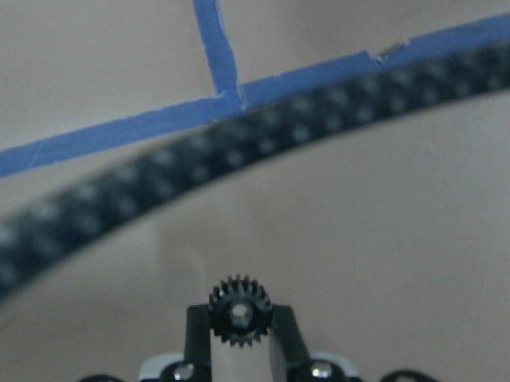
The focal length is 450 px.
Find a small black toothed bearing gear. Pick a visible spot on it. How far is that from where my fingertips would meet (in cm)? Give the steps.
Where the fingertips would meet: pixel (239, 334), depth ≈ 16.0 cm
Small black toothed bearing gear: pixel (239, 302), depth ≈ 14.8 cm
Forward = object depth - fingertip depth = 14.8 - 16.0 = -1.2 cm
Right of the fingertips ≈ -0.1 cm
Down from the fingertips ≈ -1.5 cm
Straight-line distance = √(forward² + right² + down²) = √((-1.2)² + (-0.1)² + (-1.5)²) = 1.9 cm
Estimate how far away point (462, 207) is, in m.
0.176
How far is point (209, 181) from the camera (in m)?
0.172
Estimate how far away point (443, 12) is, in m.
0.167
